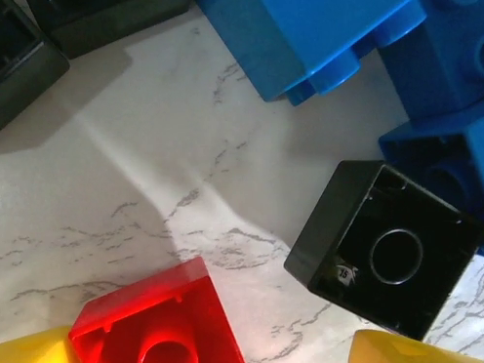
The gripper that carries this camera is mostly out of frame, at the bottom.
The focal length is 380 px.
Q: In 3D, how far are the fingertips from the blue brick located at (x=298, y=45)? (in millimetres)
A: 69 millimetres
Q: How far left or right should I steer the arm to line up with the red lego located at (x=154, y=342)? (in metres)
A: Left: 0.014 metres
